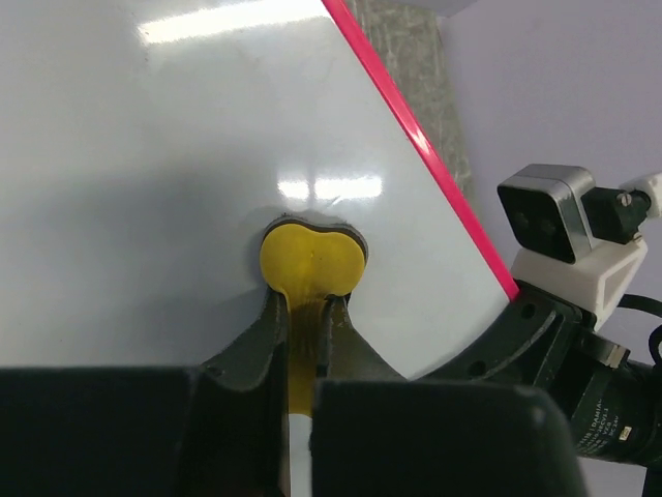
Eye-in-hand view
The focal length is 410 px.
[request] Estimate how far point column 513, row 98 lies from the eraser located at column 310, row 259 in the physical scene. No need to be exact.
[reply] 53 cm
[request] what is distance of point column 454, row 357 to the camera
No need to be exact.
[reply] 18 cm
[request] which one closer to camera, point column 551, row 320 or point column 513, row 98?
[reply] point column 551, row 320
[request] Along the camera's viewing axis, how much farther is point column 539, row 360 than the eraser located at column 310, row 259? No need to be exact.
[reply] 4 cm
[request] Depth estimate for point column 554, row 31, please. No need to be exact.
[reply] 49 cm
[request] Please tell me the depth of point column 522, row 335 as seen from the camera. No need to be exact.
[reply] 17 cm
[request] How far off is point column 507, row 95 from point column 539, row 360? No need to be exact.
[reply] 49 cm
[request] the depth at point column 507, row 95? No need to be exact.
[reply] 55 cm
